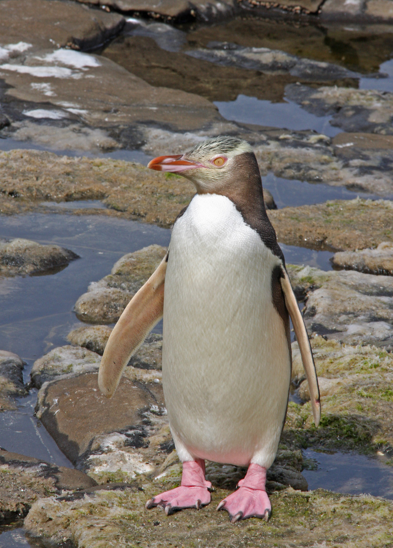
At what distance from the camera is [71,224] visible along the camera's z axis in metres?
14.4

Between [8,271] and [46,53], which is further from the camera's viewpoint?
[46,53]

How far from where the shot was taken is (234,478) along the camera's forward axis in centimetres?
641

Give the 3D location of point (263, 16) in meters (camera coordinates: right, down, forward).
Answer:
(2.34, -9.00, 40.06)

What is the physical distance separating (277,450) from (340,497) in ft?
4.21

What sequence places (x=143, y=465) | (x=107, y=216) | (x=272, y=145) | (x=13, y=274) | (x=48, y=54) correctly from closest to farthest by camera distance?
(x=143, y=465) < (x=13, y=274) < (x=107, y=216) < (x=272, y=145) < (x=48, y=54)

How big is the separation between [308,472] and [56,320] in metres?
4.62

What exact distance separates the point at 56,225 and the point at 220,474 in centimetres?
821

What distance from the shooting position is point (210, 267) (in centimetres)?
539

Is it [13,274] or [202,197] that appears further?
[13,274]

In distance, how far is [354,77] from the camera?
28.3 meters

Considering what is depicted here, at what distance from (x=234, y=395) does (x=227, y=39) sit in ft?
95.0

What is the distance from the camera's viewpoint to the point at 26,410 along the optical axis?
336 inches

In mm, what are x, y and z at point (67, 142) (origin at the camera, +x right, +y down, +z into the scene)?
(-2137, -2170, 18922)

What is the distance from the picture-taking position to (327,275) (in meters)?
12.4

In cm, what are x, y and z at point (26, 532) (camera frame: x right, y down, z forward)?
(-82, 125, 555)

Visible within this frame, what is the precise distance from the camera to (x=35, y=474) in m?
6.39

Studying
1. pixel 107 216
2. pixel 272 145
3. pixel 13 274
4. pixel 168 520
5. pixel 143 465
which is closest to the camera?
pixel 168 520

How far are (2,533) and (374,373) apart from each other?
3.81 meters

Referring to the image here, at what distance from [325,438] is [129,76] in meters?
18.2

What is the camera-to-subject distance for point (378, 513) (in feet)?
17.3

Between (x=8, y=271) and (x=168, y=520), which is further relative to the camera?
(x=8, y=271)

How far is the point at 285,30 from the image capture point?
37.1 metres
